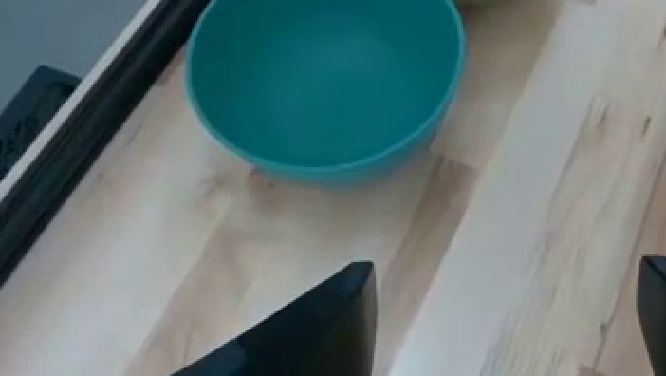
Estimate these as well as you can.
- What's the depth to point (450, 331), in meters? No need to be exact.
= 0.33
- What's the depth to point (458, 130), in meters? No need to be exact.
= 0.38
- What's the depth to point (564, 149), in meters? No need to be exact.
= 0.36
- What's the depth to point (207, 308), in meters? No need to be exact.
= 0.37
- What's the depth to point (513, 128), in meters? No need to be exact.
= 0.37
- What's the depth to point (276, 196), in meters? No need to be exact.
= 0.39
